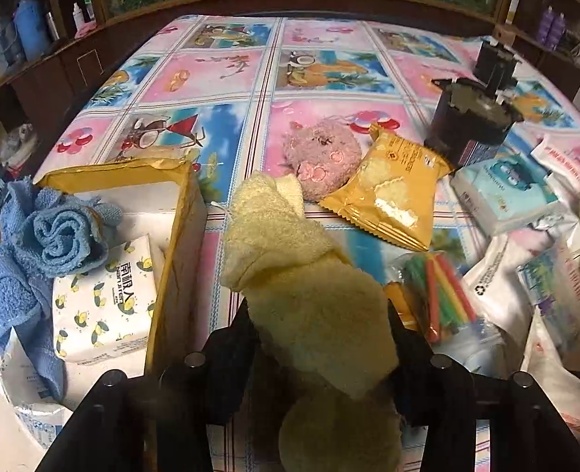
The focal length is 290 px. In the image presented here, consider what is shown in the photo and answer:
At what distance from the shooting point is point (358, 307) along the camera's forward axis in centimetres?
9.0

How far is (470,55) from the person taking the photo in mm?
362

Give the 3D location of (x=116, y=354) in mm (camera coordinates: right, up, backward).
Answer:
(-90, -59, -121)

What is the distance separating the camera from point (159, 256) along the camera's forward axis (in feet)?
0.46

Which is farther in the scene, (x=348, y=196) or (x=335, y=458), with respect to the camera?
(x=348, y=196)

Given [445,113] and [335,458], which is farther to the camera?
[445,113]

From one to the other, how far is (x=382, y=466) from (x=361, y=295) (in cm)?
6.1

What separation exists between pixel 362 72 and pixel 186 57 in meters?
0.23

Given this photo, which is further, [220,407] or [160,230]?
[160,230]

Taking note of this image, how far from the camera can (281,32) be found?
373mm

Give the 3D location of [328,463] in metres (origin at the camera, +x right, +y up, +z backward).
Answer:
(0.011, -0.074, -0.073)

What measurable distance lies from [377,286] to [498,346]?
0.307ft

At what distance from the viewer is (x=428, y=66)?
0.31m

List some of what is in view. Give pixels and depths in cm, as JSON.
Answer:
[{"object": "cardboard box", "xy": [183, 231], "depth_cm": 12.9}, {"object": "pale yellow towel", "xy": [315, 287], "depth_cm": 9.4}]

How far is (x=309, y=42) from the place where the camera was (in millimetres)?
342

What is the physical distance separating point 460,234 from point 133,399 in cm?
18.9

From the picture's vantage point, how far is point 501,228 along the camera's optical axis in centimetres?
14.7

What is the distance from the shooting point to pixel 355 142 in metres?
0.17
